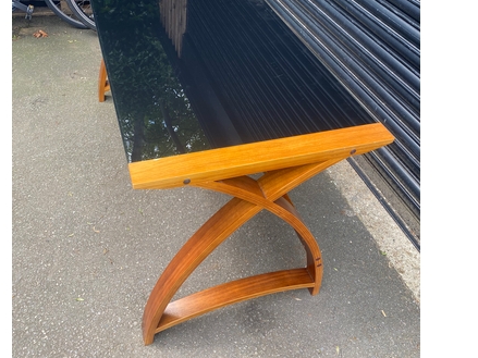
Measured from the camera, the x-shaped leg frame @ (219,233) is 4.9 ft away.
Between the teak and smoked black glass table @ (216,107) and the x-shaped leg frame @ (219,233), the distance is 1.1 ft.
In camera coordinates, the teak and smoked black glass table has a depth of 4.9 ft.
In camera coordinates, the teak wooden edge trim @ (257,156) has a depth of 4.4 ft.
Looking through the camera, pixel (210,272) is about 6.1 ft away.
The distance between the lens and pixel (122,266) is 6.1 ft.
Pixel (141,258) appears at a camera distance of 6.2 ft.
